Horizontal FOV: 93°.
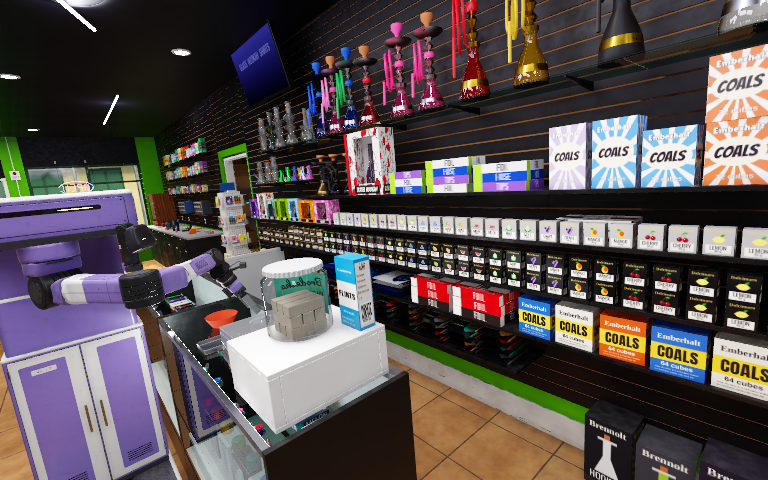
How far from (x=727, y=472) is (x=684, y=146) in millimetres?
1204

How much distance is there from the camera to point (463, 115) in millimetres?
2191

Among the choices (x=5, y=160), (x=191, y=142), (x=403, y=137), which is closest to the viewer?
(x=403, y=137)

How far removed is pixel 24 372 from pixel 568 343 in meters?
2.348

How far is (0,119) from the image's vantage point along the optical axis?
5781 millimetres

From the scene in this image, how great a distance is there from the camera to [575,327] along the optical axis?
5.275ft

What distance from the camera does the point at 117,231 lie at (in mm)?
1187

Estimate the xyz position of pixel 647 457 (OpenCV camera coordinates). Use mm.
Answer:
(1127, 930, 1561)

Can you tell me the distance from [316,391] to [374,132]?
177.1 centimetres

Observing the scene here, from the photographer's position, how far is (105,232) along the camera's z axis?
1.217m

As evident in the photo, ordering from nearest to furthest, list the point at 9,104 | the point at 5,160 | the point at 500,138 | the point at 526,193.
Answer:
the point at 526,193
the point at 500,138
the point at 9,104
the point at 5,160

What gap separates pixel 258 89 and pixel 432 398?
322.4 cm

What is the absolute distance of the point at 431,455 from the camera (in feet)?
6.754

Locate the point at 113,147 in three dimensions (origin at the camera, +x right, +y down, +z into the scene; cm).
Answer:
(-619.4, -211.8, 835.9)

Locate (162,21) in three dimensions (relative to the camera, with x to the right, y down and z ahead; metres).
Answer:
(-1.800, -1.775, 2.966)

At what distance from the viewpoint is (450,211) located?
7.854 feet

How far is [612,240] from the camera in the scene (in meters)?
1.433

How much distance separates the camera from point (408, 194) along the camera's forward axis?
7.285ft

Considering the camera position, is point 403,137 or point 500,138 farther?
point 403,137

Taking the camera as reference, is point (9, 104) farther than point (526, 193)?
Yes

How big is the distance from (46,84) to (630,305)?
6057 millimetres

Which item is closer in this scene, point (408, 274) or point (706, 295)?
point (706, 295)

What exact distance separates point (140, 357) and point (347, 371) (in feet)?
4.448
